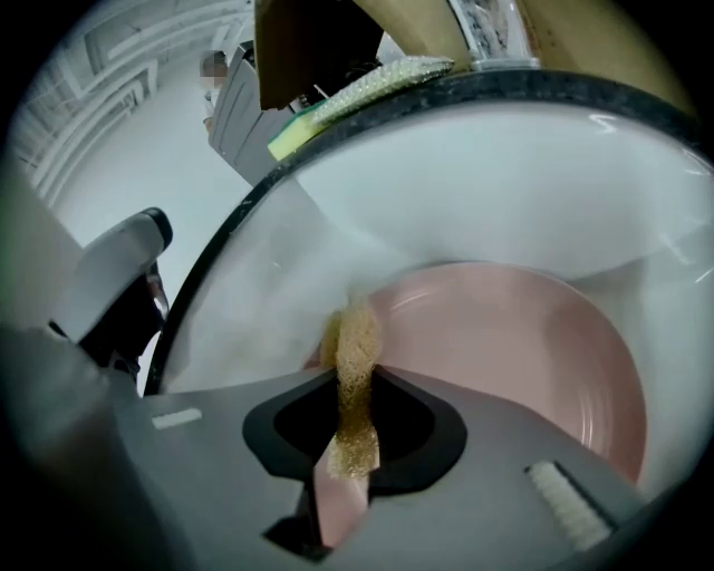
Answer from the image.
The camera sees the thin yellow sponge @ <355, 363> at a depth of 4 inches.
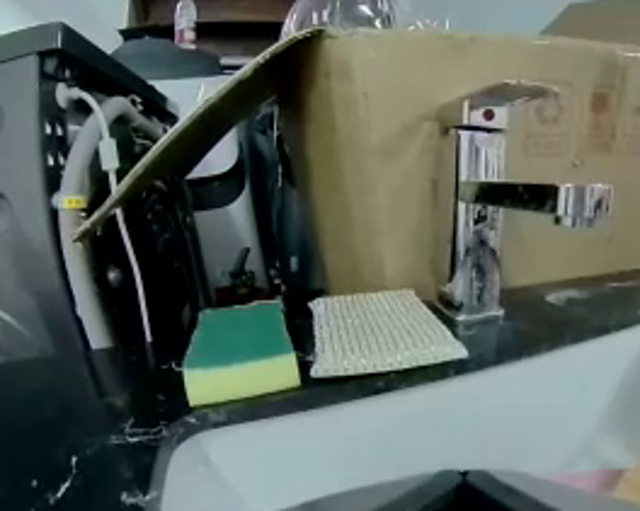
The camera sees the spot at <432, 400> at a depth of 9 inches.
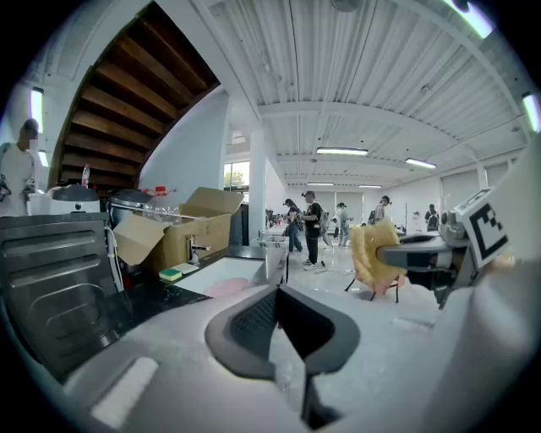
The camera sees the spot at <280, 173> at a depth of 148 inches.
